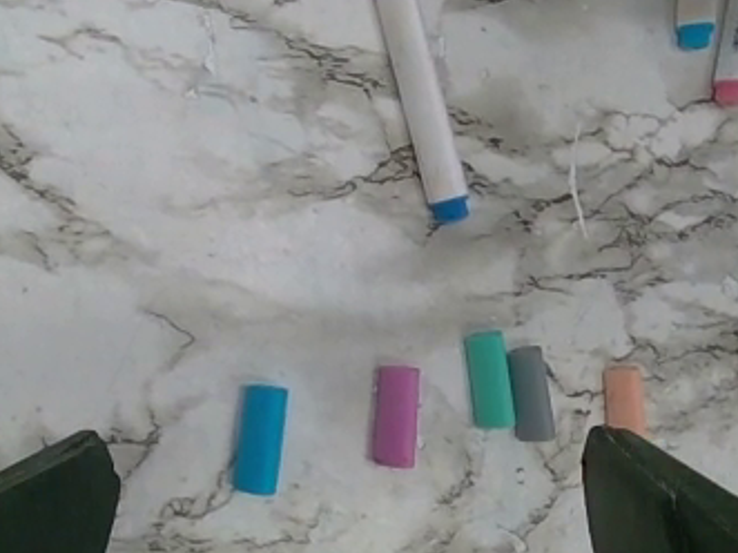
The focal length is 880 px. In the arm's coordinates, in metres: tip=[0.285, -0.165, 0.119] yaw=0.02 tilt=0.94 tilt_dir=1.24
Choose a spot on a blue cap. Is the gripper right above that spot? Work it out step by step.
Blue cap: pixel (264, 404)
Going straight down, the gripper lands at: (195, 400)
Gap right in the image ≈ 0.018 m
Gap up in the image ≈ -0.001 m
Image right, in the arm's axes = (cos(yaw), sin(yaw)) = (cos(0.02), sin(0.02)) = (1.000, 0.020)
Image up, in the arm's axes = (-sin(yaw), cos(yaw)) = (-0.020, 1.000)
Move = gap right · image right + gap up · image up = 0.018 · (1.000, 0.020) + (-0.001) · (-0.020, 1.000) = (0.018, -0.001) m
Goal = tip + move = (0.285, -0.165) + (0.018, -0.001) = (0.303, -0.166) m
Distance to move = √(0.018² + (-0.001)²) = 0.018 m
Lined up (within 0.02 m)? 0.018 < 0.02, so yes
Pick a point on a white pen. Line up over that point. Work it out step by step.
White pen: pixel (397, 10)
Going straight down, the gripper lands at: (195, 400)
Gap right in the image ≈ 0.059 m
Gap up in the image ≈ 0.117 m
Image right, in the arm's axes = (cos(yaw), sin(yaw)) = (cos(0.02), sin(0.02)) = (1.000, 0.020)
Image up, in the arm's axes = (-sin(yaw), cos(yaw)) = (-0.020, 1.000)
Move = gap right · image right + gap up · image up = 0.059 · (1.000, 0.020) + 0.117 · (-0.020, 1.000) = (0.057, 0.118) m
Goal = tip + move = (0.285, -0.165) + (0.057, 0.118) = (0.342, -0.047) m
Distance to move = √(0.057² + 0.118²) = 0.131 m
Lined up before the move (within 0.02 m)? 0.131 ≥ 0.02, so no
